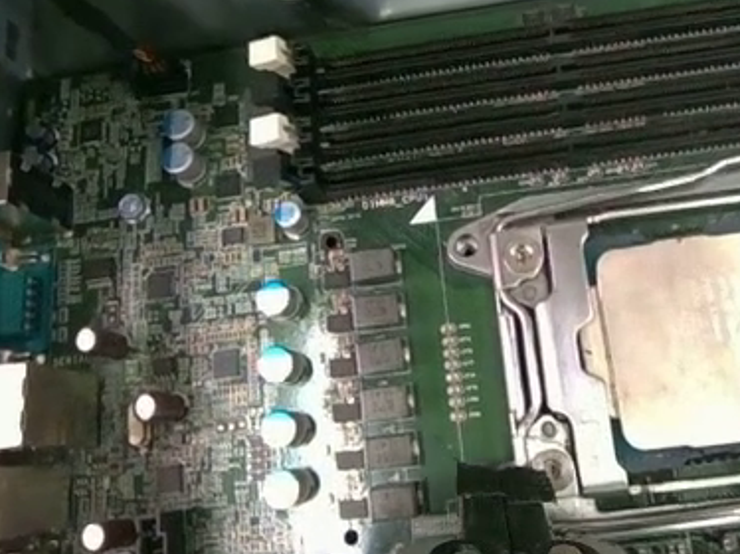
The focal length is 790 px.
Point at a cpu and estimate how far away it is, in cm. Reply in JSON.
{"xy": [705, 341], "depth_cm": 16.6}
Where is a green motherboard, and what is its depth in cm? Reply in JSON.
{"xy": [183, 313], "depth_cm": 19.0}
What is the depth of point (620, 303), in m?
0.171
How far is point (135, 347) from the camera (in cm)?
18.9
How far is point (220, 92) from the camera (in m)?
0.206
